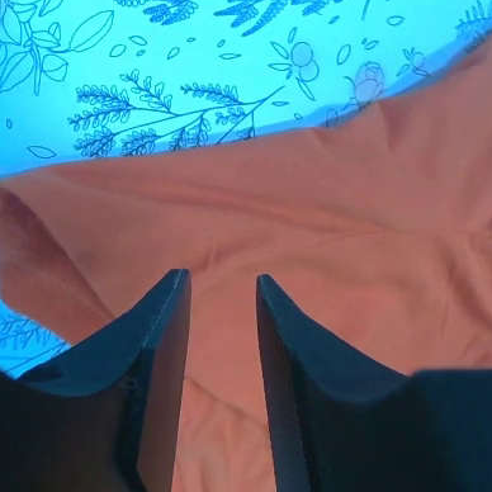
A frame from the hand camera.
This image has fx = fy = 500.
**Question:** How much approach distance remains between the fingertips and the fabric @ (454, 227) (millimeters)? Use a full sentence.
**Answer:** Along the gripper's pointing direction, the fabric @ (454, 227) lies ahead of the fingertips by 84 millimeters.

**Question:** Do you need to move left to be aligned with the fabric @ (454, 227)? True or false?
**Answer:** False.

